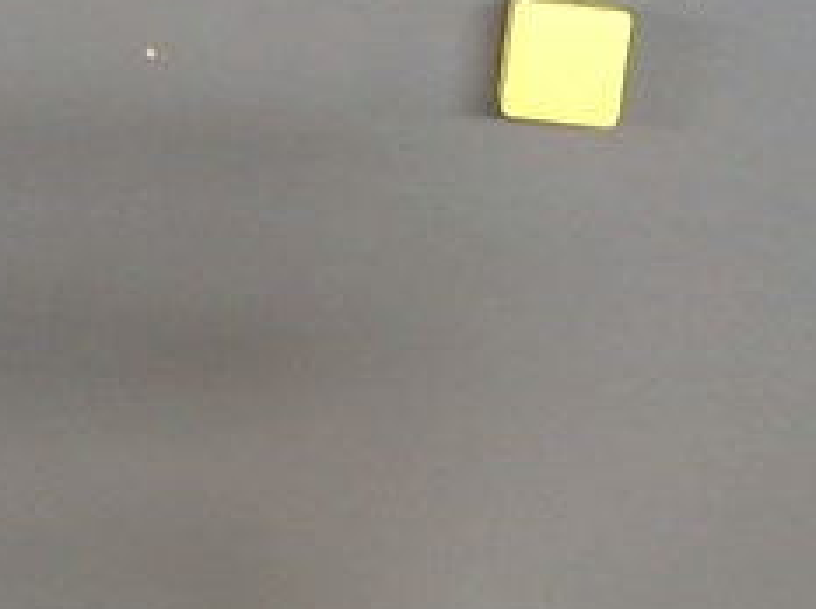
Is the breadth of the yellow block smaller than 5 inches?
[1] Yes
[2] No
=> 1
